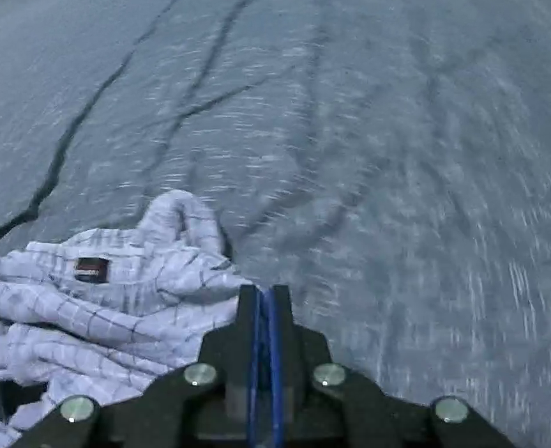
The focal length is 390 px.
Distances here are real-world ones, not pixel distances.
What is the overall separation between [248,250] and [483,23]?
36.5 centimetres

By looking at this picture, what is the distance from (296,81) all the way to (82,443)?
31.3cm

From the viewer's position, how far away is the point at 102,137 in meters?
0.31

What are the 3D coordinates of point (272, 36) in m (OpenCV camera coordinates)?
(-0.002, -0.192, 0.375)

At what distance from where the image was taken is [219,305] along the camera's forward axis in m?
0.18

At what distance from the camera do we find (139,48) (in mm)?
400

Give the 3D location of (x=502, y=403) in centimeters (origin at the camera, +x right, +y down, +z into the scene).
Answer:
(10.6, 8.5, 14.9)

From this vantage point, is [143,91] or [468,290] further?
[143,91]

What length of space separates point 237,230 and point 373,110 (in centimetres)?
14.1

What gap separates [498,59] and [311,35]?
190mm

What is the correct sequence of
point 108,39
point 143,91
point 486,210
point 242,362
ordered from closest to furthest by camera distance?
point 242,362
point 486,210
point 143,91
point 108,39

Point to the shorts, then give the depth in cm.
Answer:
(58, 321), 17.8 cm

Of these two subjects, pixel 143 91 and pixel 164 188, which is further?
pixel 143 91

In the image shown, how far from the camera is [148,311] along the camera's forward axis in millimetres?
187

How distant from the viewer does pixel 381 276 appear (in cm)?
21.0

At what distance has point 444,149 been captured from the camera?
10.02 inches

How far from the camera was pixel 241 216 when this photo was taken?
0.25m

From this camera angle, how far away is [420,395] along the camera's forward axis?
16.3 centimetres
